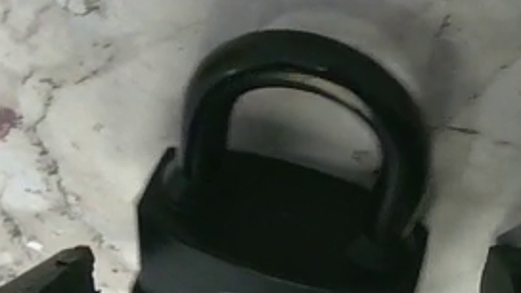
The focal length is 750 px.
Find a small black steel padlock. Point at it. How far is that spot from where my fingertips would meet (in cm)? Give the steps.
Where the fingertips would meet: at (296, 266), depth ≈ 14.9 cm
Small black steel padlock: at (274, 286), depth ≈ 13.0 cm
Forward = object depth − fingertip depth = 13.0 − 14.9 = -1.9 cm
Right of the fingertips ≈ -0.3 cm
Down from the fingertips ≈ 0.1 cm
Straight-line distance = √(forward² + right² + down²) = √((-1.9)² + (-0.3)² + 0.1²) = 1.9 cm
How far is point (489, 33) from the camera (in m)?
0.108
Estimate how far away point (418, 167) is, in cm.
11.9
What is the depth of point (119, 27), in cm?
12.8
